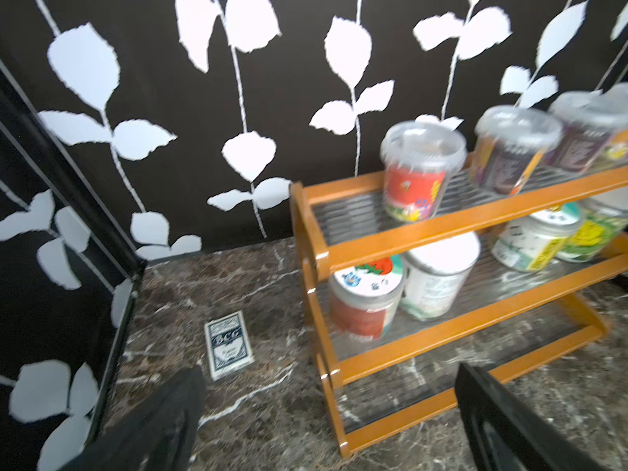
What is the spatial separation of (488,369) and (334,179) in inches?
17.56

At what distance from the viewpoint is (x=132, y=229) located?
579 mm

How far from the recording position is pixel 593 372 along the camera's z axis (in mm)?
409

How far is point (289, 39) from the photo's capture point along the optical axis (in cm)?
41.2

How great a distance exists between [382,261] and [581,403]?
1.350 ft

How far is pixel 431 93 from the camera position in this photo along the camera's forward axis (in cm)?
51.7

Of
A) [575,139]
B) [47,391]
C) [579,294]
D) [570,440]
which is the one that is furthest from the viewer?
[579,294]

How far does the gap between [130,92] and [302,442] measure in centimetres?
54.8

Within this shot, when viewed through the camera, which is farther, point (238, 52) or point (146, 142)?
point (146, 142)

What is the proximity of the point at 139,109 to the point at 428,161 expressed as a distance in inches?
17.96

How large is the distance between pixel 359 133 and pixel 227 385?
495 millimetres

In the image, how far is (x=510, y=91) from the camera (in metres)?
0.549

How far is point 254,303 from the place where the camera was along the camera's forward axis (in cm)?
53.1

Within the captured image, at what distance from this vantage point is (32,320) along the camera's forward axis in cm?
39.0

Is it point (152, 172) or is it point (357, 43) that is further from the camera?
point (152, 172)

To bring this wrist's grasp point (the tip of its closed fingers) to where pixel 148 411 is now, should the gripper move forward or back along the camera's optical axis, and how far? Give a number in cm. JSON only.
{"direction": "back", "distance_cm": 2.1}

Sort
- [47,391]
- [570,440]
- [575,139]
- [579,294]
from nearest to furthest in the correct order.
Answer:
[575,139] → [570,440] → [47,391] → [579,294]

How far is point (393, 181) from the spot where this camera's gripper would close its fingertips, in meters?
0.174

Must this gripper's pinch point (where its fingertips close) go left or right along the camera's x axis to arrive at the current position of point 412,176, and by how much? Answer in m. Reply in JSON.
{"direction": "right", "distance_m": 0.076}

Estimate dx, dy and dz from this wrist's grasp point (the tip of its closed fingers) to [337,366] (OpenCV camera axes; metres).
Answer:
(0.019, 0.079, 0.179)

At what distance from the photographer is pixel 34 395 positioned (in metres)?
0.376

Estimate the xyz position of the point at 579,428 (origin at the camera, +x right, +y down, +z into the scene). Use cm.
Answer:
(38.5, 26.1, 36.4)

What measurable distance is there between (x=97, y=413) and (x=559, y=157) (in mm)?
744

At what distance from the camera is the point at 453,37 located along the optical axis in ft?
1.489

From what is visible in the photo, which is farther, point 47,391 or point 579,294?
point 579,294

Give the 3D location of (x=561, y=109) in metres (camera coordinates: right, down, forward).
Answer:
(0.264, -0.125, 0.261)

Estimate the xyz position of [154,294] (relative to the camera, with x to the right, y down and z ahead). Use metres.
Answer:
(-0.318, 0.111, 0.556)
